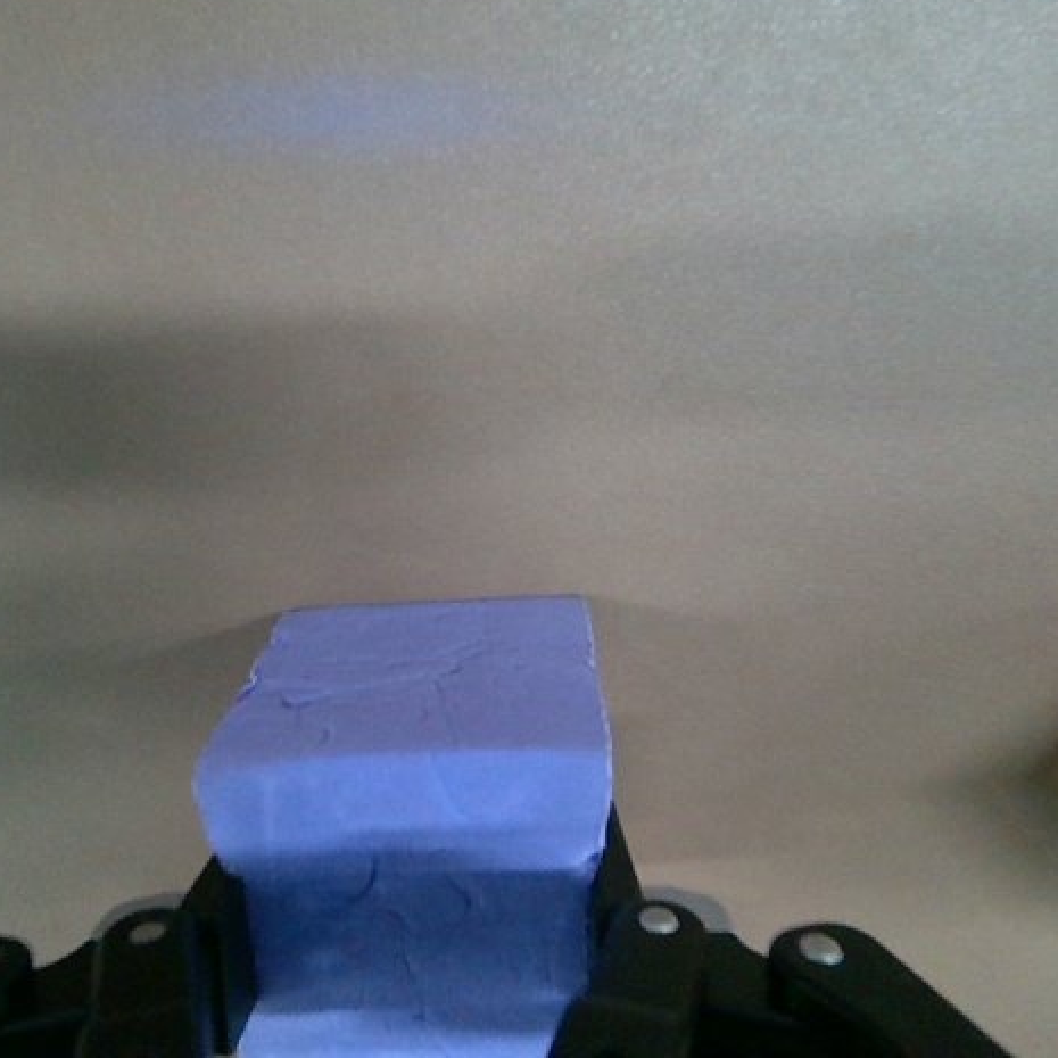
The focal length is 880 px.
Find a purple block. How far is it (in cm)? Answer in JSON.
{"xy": [403, 783], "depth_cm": 11.6}
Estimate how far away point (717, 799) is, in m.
0.188
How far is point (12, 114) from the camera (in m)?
0.138
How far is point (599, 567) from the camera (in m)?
0.168
